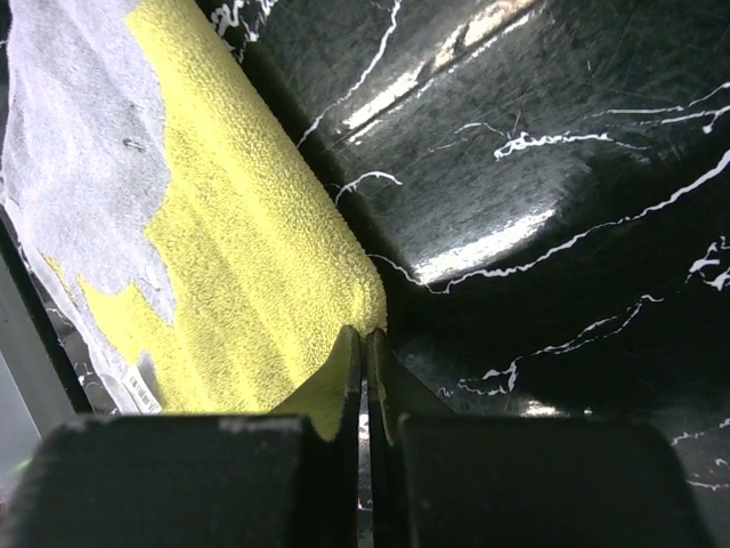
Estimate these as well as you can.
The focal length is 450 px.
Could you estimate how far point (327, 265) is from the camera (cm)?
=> approximately 15.0 cm
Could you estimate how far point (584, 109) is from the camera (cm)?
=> approximately 10.4 cm
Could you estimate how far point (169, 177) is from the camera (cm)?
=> approximately 19.1 cm
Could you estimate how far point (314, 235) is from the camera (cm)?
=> approximately 15.0 cm
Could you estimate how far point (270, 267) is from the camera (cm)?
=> approximately 17.0 cm
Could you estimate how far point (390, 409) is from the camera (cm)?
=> approximately 8.1 cm
